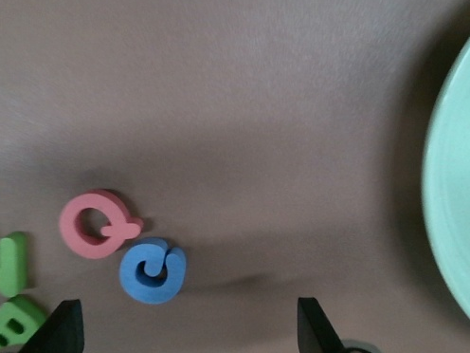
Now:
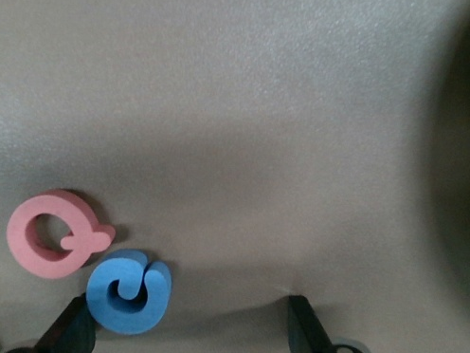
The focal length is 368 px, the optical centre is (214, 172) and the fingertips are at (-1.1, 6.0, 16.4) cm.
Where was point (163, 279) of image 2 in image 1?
[180, 261]
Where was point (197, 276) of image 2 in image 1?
[207, 259]
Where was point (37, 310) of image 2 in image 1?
[80, 284]
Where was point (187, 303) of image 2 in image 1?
[198, 279]
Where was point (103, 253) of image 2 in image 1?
[134, 240]
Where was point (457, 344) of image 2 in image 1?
[413, 320]
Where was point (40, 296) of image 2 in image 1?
[83, 272]
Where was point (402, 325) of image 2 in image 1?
[369, 304]
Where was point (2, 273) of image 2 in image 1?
[54, 254]
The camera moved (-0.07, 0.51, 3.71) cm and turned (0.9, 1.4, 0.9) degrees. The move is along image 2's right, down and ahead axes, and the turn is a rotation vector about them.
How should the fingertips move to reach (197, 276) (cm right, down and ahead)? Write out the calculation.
Match in image 1: (207, 259)
Lens distortion: small
With the camera's turn undone = (207, 259) rotated by (-0.9, -1.4, -0.9) degrees = (199, 265)
Shift in y = 265 - 276 = -11 px
Pixels from centre = 265 - 172 = 93 px
Depth = (focal length * move down - pixels from centre * move ahead) / shift = (368 * 0.51 - 93 * 3.71) / (-11) = (187.68 - 345.03) / (-11) = -157.35 / (-11) = 14.3 cm
Right of the camera = (x - centre x) * depth / focal length = (197 - 214) * 14.3 / 368 = -0.7 cm
Down from the camera = (y - centre y) * depth / focal length = (276 - 172) * 14.3 / 368 = 4.0 cm
Offset = (right, down, depth) - fingertips = (-0.7, 4.0, 14.3) - (-1.1, 6.0, 16.4) = (0.4, -2.0, -2.1) cm
Between the fingers? no
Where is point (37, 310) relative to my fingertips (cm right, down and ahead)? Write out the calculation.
Match in image 1: (80, 284)
Lens distortion: small
With the camera's turn undone = (80, 284) rotated by (-0.9, -1.4, -0.9) degrees = (71, 294)
Shift in x = 71 - 37 = 34 px
Pixels from centre = 71 - 214 = -143 px
Depth = (focal length * move right - pixels from centre * move ahead) / shift = (368 * (-0.07) - (-143) * 3.71) / 34 = (-25.76 - (-530.53)) / 34 = 504.77 / 34 = 14.8 cm
Right of the camera = (x - centre x) * depth / focal length = (37 - 214) * 14.8 / 368 = -7.1 cm
Down from the camera = (y - centre y) * depth / focal length = (310 - 172) * 14.8 / 368 = 5.5 cm
Offset = (right, down, depth) - fingertips = (-7.1, 5.5, 14.8) - (-1.1, 6.0, 16.4) = (-6.0, -0.5, -1.6) cm
Between the fingers? no
